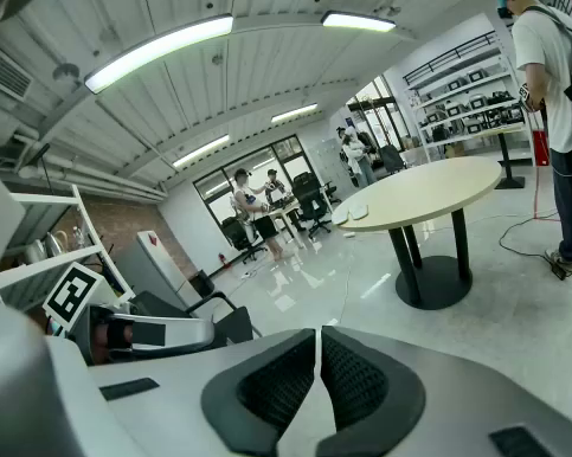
Question: Estimate how far from the lens the table @ column 429, row 192 is.
Answer: Looks like 2.1 feet.

Question: Estimate how far from the lens the spot at column 333, row 313 is.
Answer: Looks like 4.5 feet.

Question: Estimate how far from the lens the spot at column 185, row 124 is.
Answer: Looks like 9.3 feet.

Question: Estimate how far from the lens the spot at column 204, row 178 is.
Answer: Looks like 17.2 feet.

Question: Estimate how far from the lens the spot at column 310, row 75 is.
Answer: Looks like 10.1 feet.

Question: Estimate how far from the lens the spot at column 199, row 313 is.
Answer: Looks like 7.5 feet.

Question: Tell me the distance between the camera and the spot at column 294, row 82.
Answer: Its depth is about 10.3 feet.

Question: Can you measure the spot at column 314, row 185 to the table @ column 429, row 192?
Answer: Just about 8.5 feet.

